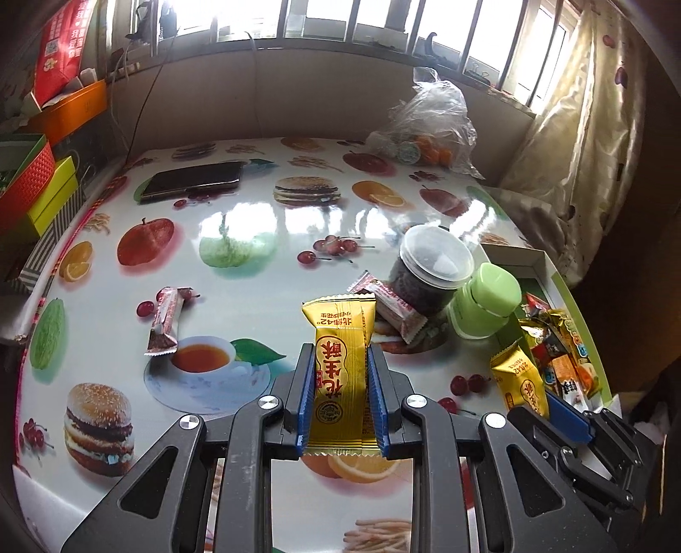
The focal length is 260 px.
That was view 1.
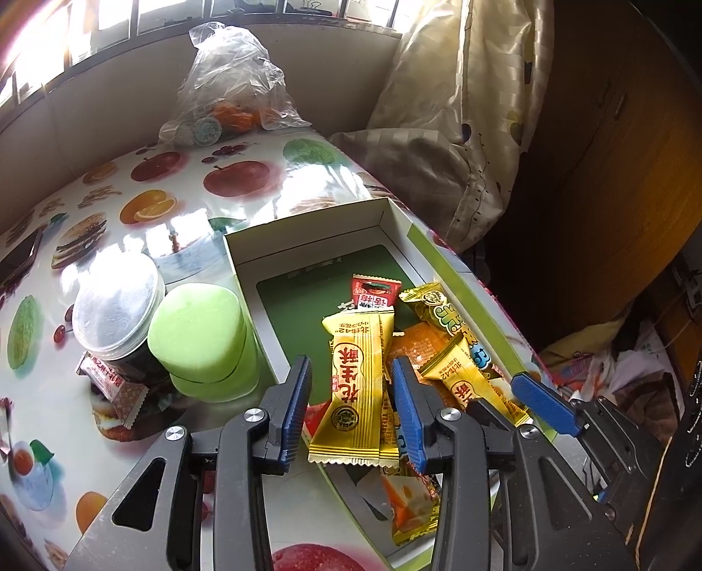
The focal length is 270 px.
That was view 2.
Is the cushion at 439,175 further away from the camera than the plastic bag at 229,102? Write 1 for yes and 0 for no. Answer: 1
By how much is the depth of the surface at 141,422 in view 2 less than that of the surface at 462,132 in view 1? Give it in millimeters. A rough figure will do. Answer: 257
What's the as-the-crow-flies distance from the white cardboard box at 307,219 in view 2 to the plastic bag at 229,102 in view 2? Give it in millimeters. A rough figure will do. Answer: 268
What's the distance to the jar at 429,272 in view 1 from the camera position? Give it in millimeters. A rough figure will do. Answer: 200
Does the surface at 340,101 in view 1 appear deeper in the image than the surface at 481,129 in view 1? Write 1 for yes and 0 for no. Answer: 0
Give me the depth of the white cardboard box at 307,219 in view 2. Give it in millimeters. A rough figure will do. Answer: 206
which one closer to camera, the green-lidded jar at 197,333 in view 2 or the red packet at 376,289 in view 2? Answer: green-lidded jar
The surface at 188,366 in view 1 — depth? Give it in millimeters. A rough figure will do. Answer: 179
